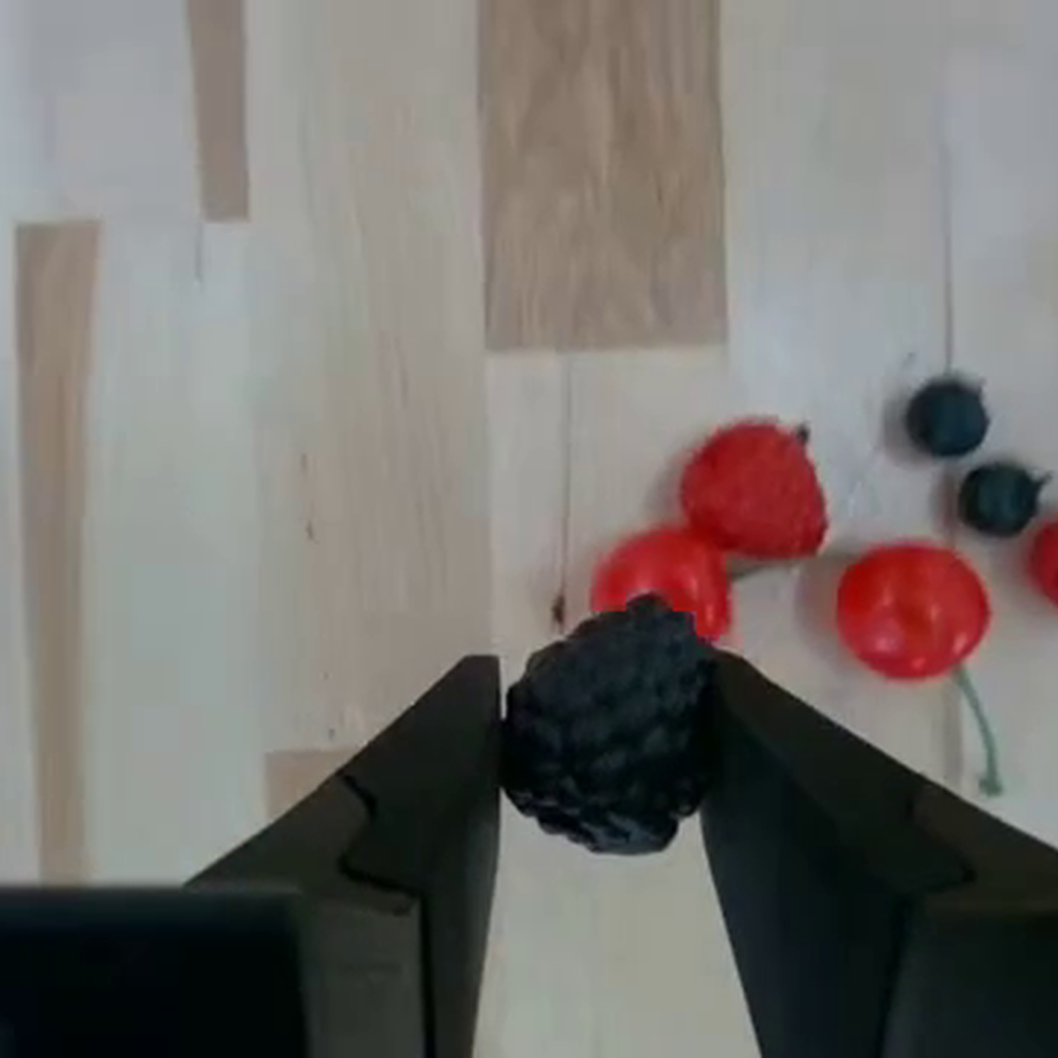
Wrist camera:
What gripper opening do I need for the red cherry? 25 mm.
how far apart the dark blackberry @ column 609, row 724 and the red cherry @ column 912, row 612 92 mm.
How far from the camera would you say the red cherry is? 162 mm.
